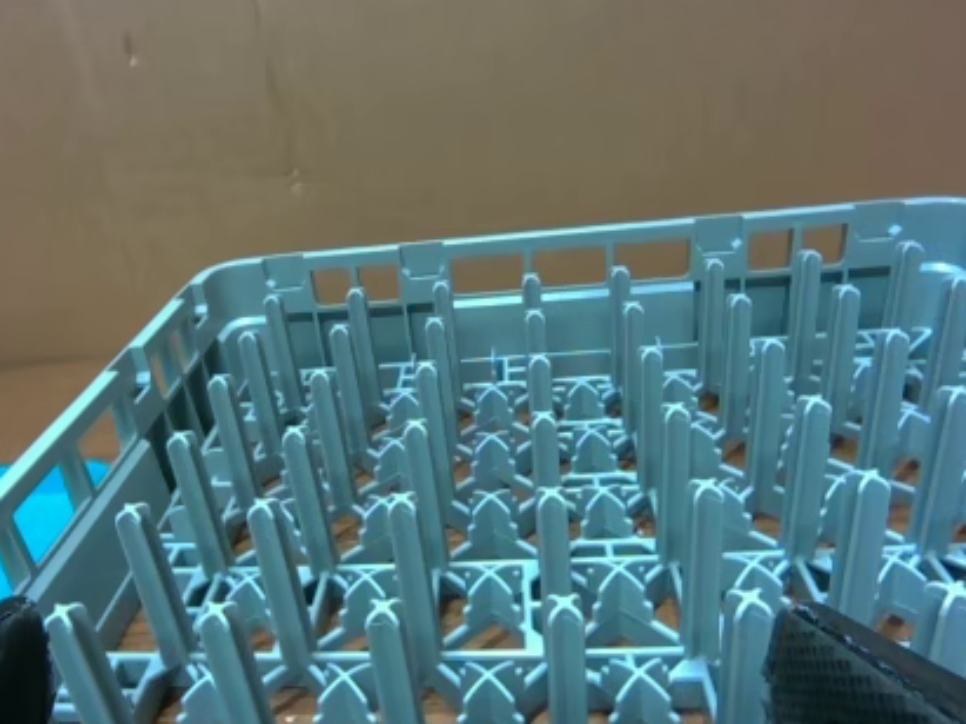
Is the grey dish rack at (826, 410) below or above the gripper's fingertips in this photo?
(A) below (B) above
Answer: (B) above
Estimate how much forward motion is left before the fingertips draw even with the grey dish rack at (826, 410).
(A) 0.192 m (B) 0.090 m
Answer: (A) 0.192 m
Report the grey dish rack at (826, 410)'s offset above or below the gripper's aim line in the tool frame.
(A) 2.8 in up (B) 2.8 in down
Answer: (B) 2.8 in down
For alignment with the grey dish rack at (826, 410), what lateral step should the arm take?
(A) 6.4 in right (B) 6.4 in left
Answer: (A) 6.4 in right
